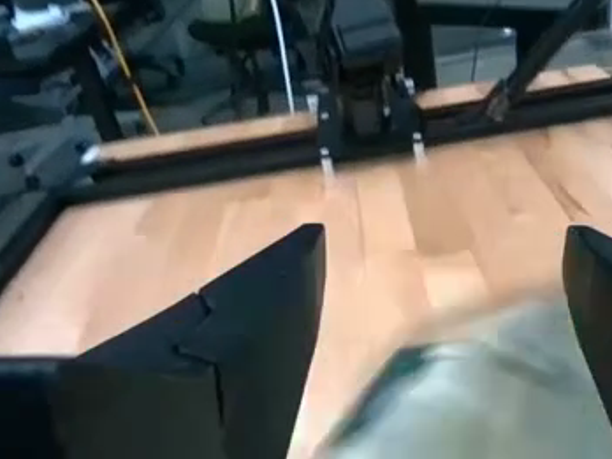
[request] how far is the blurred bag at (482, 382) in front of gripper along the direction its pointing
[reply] Something like 7.9in.
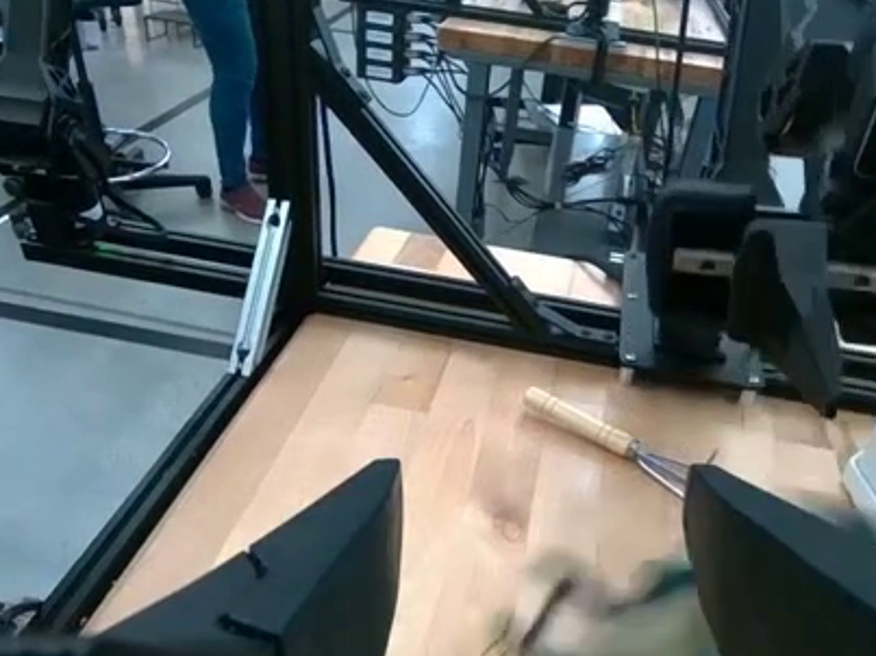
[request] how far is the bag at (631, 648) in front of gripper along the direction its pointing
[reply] Something like 9.3in.
